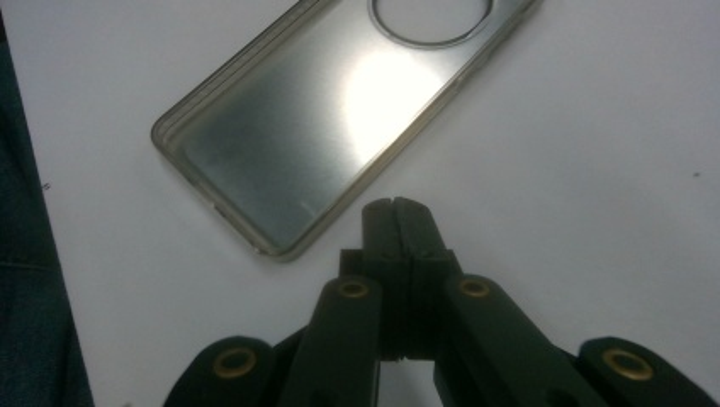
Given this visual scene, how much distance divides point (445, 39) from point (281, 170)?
0.298ft

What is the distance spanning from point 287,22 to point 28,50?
4.96 inches

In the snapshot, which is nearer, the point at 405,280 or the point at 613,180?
the point at 405,280

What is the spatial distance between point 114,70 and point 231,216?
0.097 m

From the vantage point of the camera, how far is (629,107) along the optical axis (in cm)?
14.1

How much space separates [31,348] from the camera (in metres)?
0.177

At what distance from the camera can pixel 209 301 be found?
12.9cm

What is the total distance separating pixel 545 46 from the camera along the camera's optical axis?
0.154 meters

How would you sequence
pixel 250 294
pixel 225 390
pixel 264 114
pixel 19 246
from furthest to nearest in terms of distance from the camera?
pixel 19 246, pixel 264 114, pixel 250 294, pixel 225 390

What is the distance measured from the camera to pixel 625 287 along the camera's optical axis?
0.118m

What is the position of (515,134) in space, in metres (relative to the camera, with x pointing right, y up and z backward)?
(0.060, 0.026, -0.141)

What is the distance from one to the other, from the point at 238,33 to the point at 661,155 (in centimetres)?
18.1

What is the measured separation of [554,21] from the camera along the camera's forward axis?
0.519 ft

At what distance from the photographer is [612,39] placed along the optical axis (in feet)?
0.499

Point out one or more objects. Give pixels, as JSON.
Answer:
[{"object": "clear case", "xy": [340, 111]}]

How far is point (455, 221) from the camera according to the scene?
0.430 feet

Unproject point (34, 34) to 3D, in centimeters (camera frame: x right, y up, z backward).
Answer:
(-15.8, 8.2, -17.9)

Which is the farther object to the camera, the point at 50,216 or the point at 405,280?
the point at 50,216
